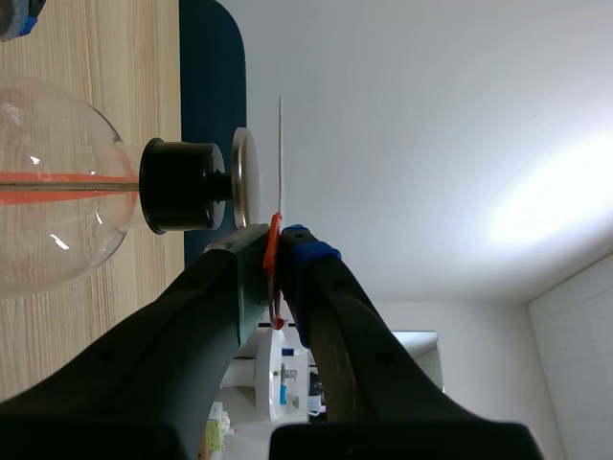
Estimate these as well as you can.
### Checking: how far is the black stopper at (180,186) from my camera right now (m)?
0.139

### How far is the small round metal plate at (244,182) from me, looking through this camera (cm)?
13.5

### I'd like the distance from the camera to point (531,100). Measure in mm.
1089

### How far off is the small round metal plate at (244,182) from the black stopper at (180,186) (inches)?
1.0

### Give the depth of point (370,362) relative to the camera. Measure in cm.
6.6

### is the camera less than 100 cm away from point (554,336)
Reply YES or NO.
NO

